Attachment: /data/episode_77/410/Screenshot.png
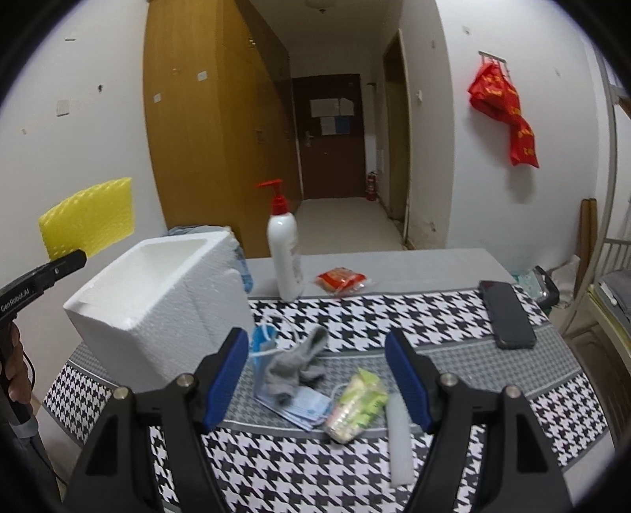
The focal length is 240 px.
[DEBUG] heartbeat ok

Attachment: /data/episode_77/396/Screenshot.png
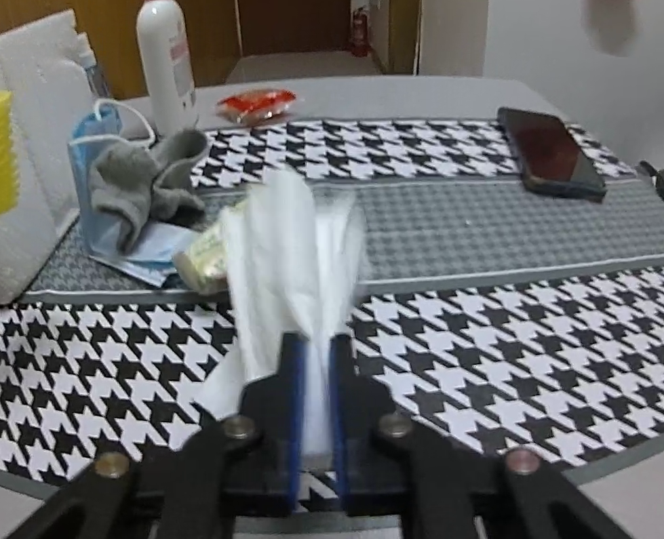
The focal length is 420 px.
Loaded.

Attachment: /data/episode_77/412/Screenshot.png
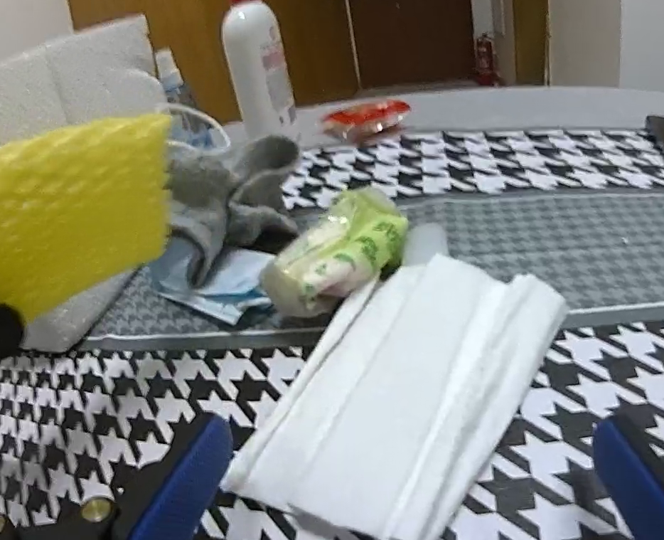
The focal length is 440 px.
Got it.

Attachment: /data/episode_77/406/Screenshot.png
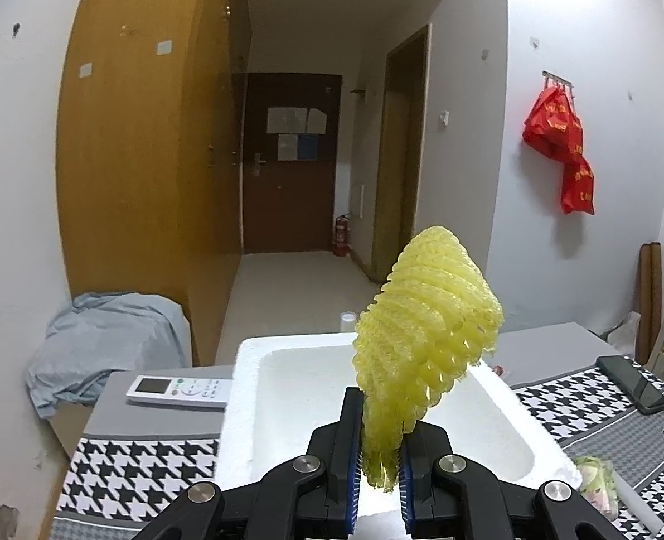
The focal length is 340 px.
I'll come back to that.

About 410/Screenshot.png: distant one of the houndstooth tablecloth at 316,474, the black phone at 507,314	the black phone
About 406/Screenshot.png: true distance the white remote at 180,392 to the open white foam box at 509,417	39 cm
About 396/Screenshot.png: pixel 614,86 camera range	121 cm
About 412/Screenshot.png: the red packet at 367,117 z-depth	37 cm
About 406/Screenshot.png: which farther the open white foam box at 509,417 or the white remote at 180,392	the white remote
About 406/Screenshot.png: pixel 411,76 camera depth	236 cm
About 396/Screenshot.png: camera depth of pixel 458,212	29 cm
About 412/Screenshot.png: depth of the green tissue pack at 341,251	19 cm
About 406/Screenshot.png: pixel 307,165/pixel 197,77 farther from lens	pixel 307,165
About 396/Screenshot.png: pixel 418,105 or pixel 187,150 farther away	pixel 418,105
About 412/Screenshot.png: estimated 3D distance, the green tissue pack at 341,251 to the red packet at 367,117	22 cm
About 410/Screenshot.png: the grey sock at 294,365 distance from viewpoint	22 cm
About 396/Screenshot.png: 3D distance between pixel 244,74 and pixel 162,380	338 cm
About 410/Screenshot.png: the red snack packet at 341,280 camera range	41 cm
